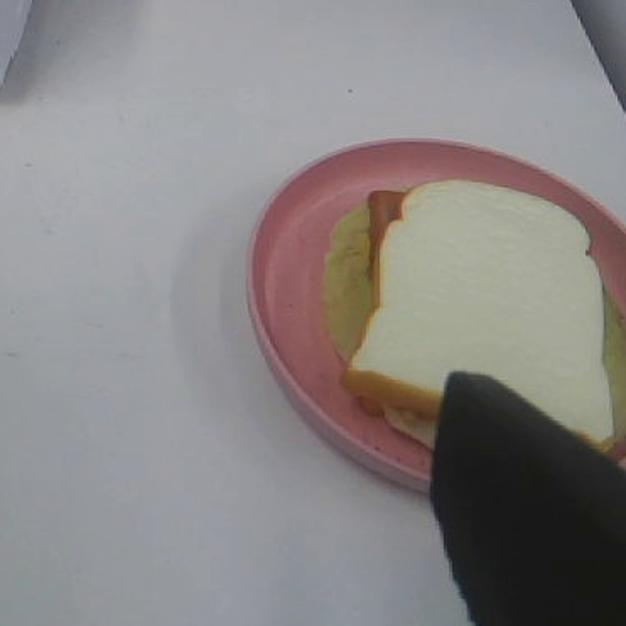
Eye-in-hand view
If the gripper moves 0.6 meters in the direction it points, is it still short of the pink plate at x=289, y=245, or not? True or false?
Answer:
False
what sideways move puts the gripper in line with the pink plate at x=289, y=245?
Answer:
5.6 centimeters to the right
